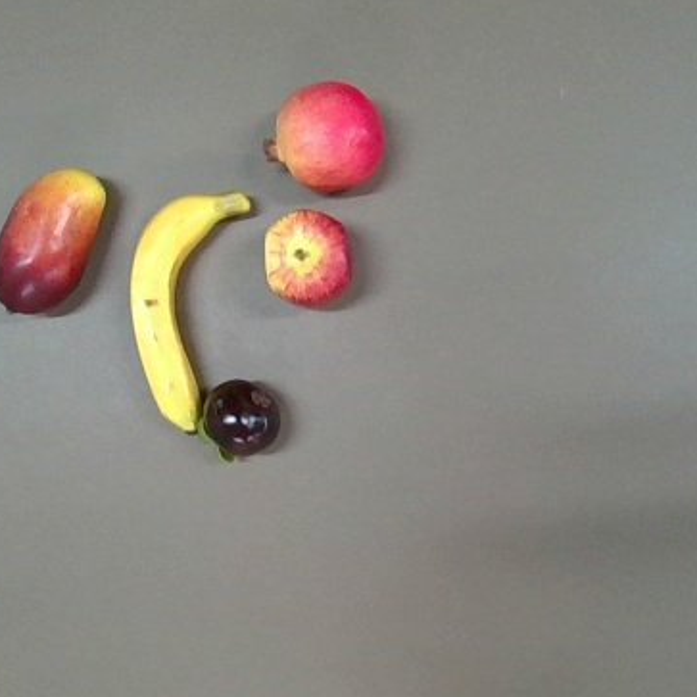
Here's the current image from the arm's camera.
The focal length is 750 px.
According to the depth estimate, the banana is twenty-two inches from the camera.
